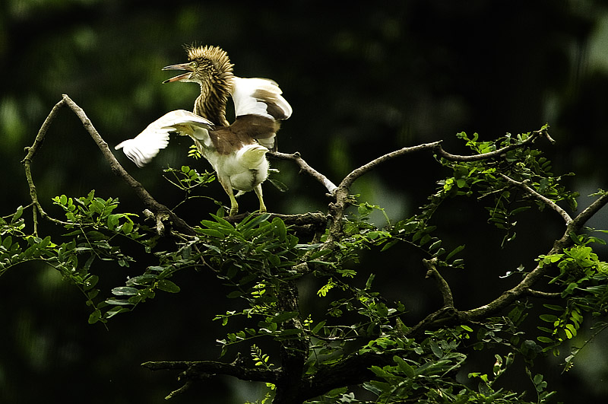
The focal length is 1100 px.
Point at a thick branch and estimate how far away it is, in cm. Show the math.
Location: (213, 370)
Endpoints: (141, 364), (278, 376)
Apparent size = √((278 - 141)² + (376 - 364)²) = 138 px
Actual size ≈ 19.4 cm
Depth = focal length · actual size / apparent size = 1100 · 19.4 / 138 = 154.6 cm
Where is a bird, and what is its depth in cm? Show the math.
Location: (213, 126)
Endpoints: (163, 82), (268, 163)
Apparent size = √((268 - 163)² + (163 - 82)²) = 133 px
Actual size ≈ 21.3 cm
Depth = focal length · actual size / apparent size = 1100 · 21.3 / 133 = 176.2 cm
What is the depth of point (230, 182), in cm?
176.1
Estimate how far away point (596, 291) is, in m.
1.532
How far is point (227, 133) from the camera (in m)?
1.746
